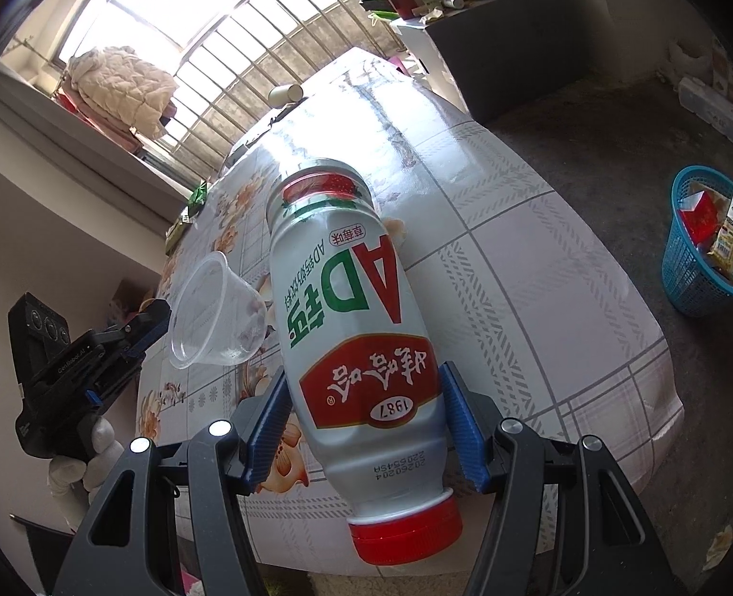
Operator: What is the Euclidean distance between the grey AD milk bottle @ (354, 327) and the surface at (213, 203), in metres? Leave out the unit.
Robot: 0.505
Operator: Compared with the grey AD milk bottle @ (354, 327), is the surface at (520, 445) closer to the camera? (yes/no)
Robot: Yes
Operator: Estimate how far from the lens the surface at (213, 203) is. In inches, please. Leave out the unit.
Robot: 18.7
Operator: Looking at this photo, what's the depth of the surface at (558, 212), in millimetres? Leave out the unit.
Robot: 123
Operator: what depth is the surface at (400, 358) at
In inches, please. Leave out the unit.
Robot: 3.8
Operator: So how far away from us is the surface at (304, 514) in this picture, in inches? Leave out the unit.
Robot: 5.2
